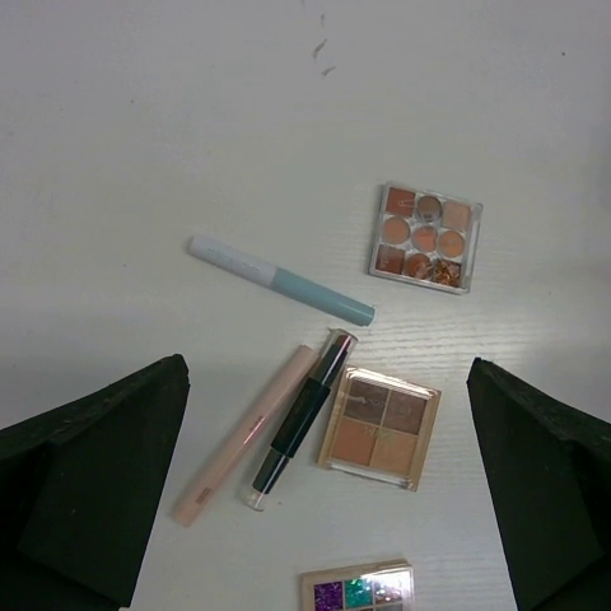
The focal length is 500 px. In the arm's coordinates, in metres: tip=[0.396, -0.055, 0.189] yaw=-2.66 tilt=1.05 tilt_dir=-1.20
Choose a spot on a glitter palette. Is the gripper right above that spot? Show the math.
Glitter palette: at (368, 586)
Going straight down, the gripper lands at: (286, 379)
Gap right in the image ≈ 0.055 m
Gap up in the image ≈ -0.130 m
Image right, in the arm's axes = (cos(yaw), sin(yaw)) = (cos(-2.66), sin(-2.66)) = (-0.886, -0.463)
Image up, in the arm's axes = (-sin(yaw), cos(yaw)) = (0.463, -0.886)
Move = gap right × image right + gap up × image up = 0.055 × (-0.886, -0.463) + (-0.130) × (0.463, -0.886) = (-0.109, 0.090) m
Target = tip + move = (0.396, -0.055) + (-0.109, 0.090) = (0.287, 0.035) m
Length of the move = √((-0.109)² + 0.090²) = 0.141 m
Lined up (within 0.02 m)? 0.141 ≥ 0.02, so no
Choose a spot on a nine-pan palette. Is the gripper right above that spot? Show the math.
Nine-pan palette: at (425, 241)
Going straight down, the gripper lands at: (286, 379)
Gap right in the image ≈ 0.093 m
Gap up in the image ≈ 0.094 m
Image right, in the arm's axes = (cos(yaw), sin(yaw)) = (cos(-2.66), sin(-2.66)) = (-0.886, -0.463)
Image up, in the arm's axes = (-sin(yaw), cos(yaw)) = (0.463, -0.886)
Move = gap right × image right + gap up × image up = 0.093 × (-0.886, -0.463) + 0.094 × (0.463, -0.886) = (-0.039, -0.126) m
Target = tip + move = (0.396, -0.055) + (-0.039, -0.126) = (0.357, -0.181) m
Length of the move = √((-0.039)² + (-0.126)²) = 0.132 m
Lined up (within 0.02 m)? 0.132 ≥ 0.02, so no
